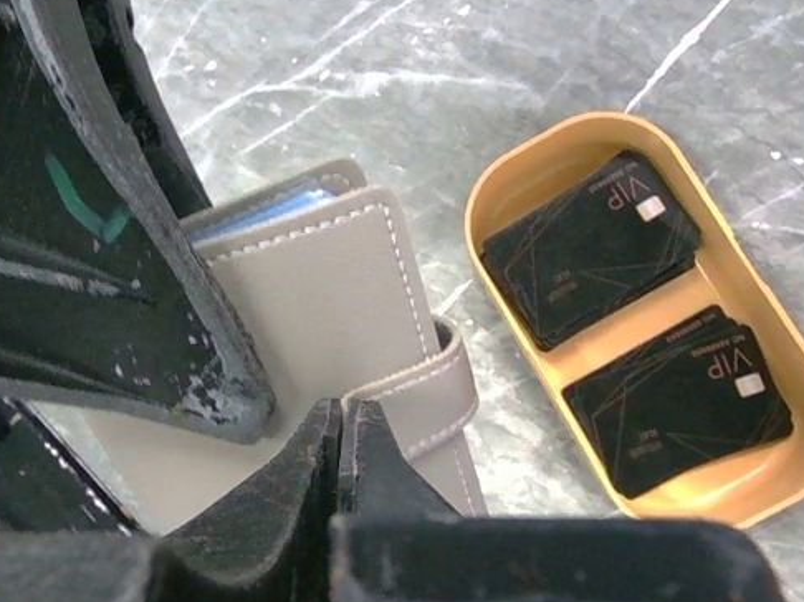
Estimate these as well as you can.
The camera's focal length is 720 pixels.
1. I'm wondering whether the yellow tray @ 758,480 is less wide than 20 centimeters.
Yes.
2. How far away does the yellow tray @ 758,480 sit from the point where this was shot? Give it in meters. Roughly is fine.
I'd say 0.33 meters.
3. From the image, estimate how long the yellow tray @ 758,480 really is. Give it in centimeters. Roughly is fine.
I'd guess 19 centimeters.
